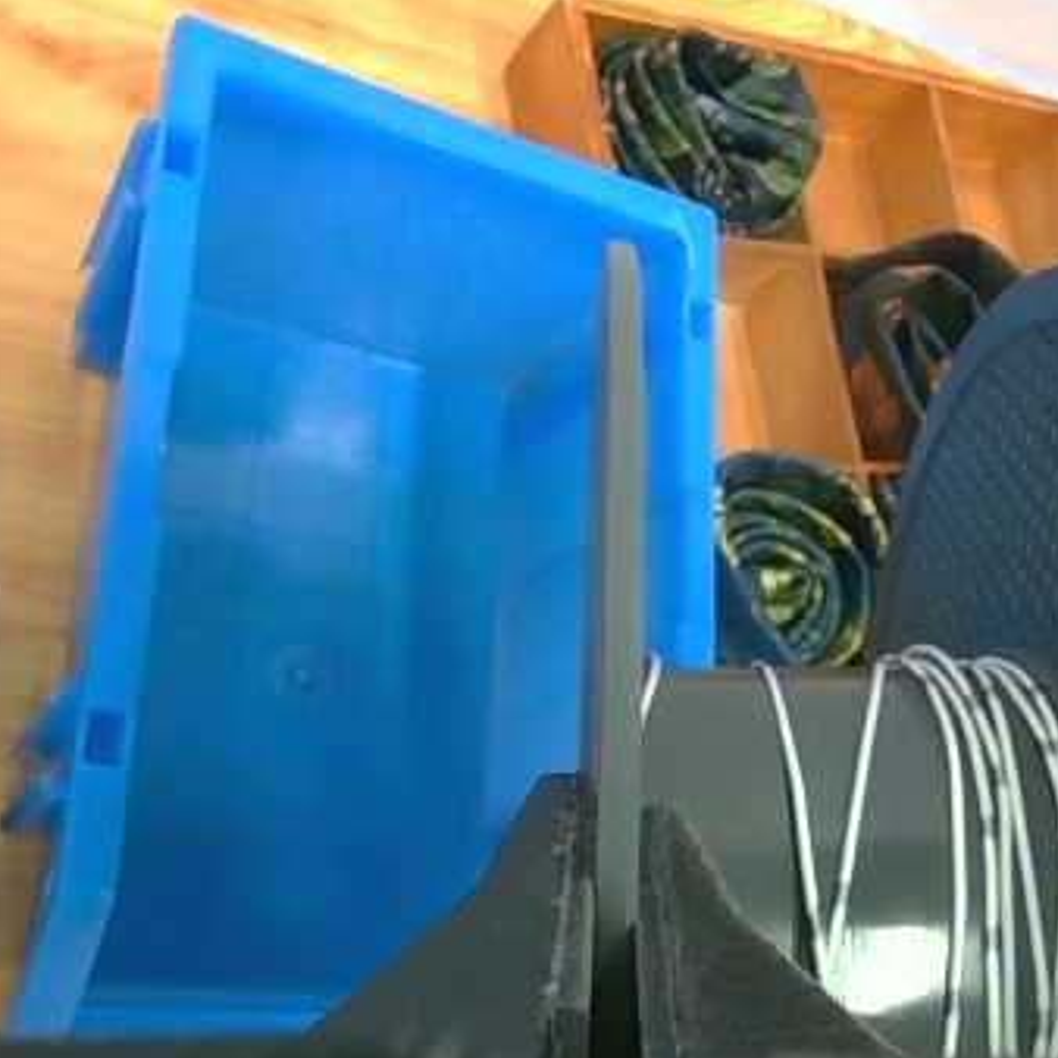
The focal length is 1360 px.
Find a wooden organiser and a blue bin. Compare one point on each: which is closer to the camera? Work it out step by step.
Wooden organiser: at (1056, 176), depth: about 60.8 cm
Blue bin: at (302, 730), depth: about 40.3 cm
Depths: 40.3 < 60.8
Closer: blue bin
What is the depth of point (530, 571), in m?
0.43
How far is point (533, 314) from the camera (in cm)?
41.8
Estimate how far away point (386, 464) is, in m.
0.44
